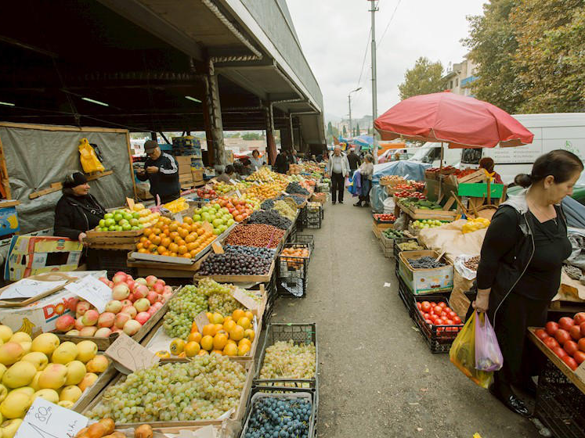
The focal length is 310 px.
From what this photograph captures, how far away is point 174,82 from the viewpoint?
9.09 m

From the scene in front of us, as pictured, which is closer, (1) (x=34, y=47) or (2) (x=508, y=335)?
(2) (x=508, y=335)

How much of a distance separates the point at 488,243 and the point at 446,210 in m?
3.99

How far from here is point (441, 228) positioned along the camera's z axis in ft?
16.6

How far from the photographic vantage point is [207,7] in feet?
16.8

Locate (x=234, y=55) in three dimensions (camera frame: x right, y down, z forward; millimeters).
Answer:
(-1438, -4100, 7902)

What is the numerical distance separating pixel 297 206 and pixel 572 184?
6.01m

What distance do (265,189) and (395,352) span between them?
584cm

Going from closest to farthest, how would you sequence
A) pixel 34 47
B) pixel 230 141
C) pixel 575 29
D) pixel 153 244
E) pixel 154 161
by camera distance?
pixel 153 244 < pixel 154 161 < pixel 34 47 < pixel 575 29 < pixel 230 141

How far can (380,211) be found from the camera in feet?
32.1

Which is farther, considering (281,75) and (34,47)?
(281,75)

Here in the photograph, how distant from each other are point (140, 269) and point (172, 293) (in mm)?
1002

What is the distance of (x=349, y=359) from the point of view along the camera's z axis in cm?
349

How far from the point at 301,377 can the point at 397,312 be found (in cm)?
223

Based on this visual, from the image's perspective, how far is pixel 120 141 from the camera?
6510 mm

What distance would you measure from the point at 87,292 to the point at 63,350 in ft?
2.01

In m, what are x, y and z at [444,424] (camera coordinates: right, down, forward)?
(1.31, 1.76, 2.61)

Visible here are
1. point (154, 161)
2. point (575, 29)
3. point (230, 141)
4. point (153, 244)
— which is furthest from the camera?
point (230, 141)

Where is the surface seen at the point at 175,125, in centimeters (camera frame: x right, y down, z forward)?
(-962, -772, 2617)

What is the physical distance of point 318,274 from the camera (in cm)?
582

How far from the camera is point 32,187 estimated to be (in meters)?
4.74

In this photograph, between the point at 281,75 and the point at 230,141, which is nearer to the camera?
the point at 281,75

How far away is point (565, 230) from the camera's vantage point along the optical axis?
2411 millimetres
